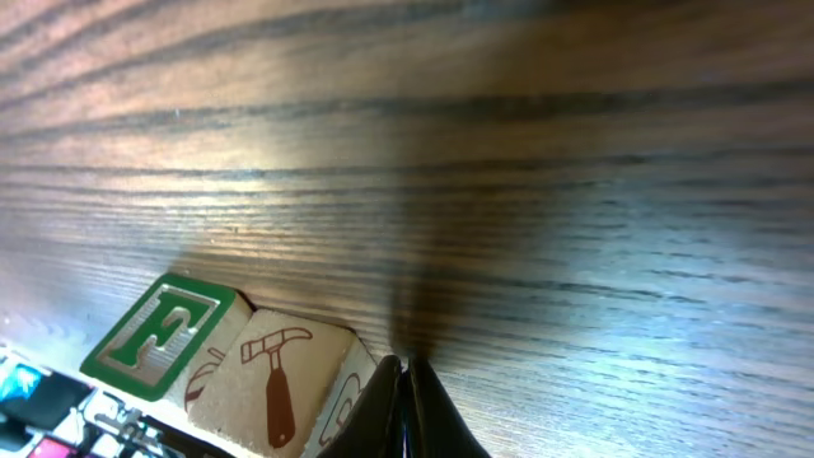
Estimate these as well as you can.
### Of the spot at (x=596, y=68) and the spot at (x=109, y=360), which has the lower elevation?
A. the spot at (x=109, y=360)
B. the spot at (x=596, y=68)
B. the spot at (x=596, y=68)

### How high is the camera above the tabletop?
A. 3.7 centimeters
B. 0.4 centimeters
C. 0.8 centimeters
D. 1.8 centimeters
A. 3.7 centimeters

